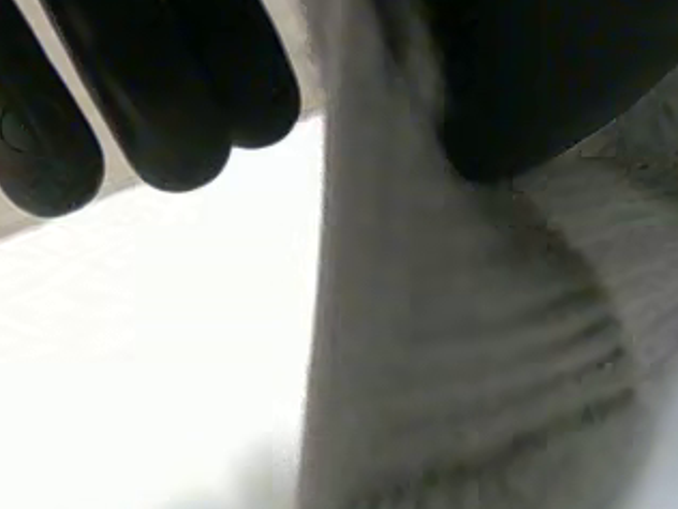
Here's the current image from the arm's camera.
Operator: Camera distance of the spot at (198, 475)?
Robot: around 21.4 cm
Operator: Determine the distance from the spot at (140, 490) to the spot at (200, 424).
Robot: around 2.9 cm
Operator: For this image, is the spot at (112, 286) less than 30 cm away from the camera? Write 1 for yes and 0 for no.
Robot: 0
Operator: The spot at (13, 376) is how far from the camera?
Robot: around 31.2 cm
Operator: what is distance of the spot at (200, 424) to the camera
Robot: around 23.8 cm
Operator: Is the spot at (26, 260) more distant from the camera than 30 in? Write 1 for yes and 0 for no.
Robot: 0
